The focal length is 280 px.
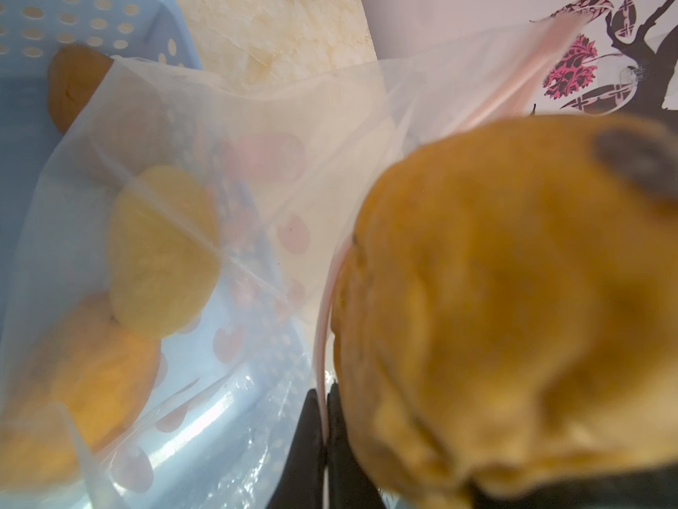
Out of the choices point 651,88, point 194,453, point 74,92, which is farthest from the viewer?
point 651,88

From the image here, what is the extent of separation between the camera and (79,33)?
0.155 meters

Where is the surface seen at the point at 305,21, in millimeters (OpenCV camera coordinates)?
(-50, -316, 399)

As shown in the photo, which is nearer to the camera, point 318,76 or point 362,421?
point 362,421

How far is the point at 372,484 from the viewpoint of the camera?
0.064m

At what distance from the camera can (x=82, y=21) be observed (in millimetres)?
151

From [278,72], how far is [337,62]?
0.494ft

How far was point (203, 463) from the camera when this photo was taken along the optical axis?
8.79 inches

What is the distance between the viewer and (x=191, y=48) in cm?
17.2

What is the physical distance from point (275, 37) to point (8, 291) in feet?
1.170

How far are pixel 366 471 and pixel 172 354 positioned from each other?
20.4 cm

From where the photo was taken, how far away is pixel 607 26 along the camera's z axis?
43.7cm

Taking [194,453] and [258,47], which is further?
[258,47]

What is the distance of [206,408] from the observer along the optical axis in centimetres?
23.0

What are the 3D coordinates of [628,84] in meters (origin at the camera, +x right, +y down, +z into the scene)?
(0.428, -0.237, 0.440)

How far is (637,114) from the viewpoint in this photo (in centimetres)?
44.3

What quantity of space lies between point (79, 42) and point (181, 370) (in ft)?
0.712
